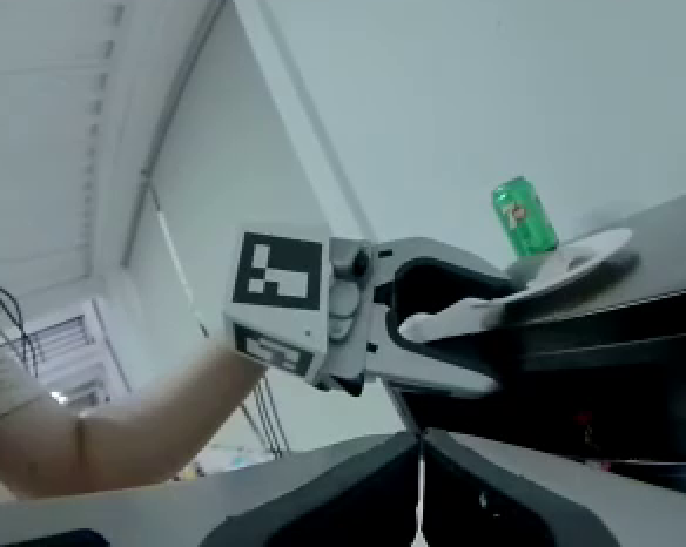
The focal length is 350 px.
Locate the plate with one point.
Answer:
[593,257]

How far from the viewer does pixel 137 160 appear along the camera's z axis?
7.819ft

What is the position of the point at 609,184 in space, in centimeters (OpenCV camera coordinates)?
(39.9, -13.8, 43.1)

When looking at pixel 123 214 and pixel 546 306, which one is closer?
pixel 546 306

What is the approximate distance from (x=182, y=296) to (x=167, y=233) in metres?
0.443

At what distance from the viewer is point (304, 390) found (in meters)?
1.546

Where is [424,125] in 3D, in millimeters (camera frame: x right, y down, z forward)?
(149, -288, 639)

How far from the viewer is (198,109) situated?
5.543 ft

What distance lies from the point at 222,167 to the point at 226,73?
1.374 ft

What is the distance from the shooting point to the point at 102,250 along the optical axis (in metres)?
3.504

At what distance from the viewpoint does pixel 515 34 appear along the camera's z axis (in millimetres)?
467

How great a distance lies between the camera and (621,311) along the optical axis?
0.136 metres

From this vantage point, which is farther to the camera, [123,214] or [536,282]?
[123,214]

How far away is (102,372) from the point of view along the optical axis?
4.321 metres

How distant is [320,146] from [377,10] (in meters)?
0.334

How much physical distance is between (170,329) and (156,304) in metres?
0.315

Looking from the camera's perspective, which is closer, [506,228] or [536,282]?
[536,282]

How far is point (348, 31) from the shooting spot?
706mm
